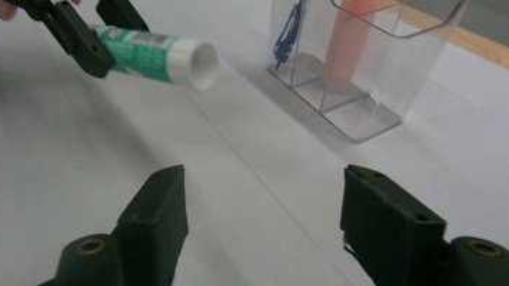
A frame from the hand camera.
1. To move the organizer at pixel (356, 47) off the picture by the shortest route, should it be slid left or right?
Right
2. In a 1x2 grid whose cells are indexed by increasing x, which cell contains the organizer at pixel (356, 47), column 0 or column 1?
Column 1
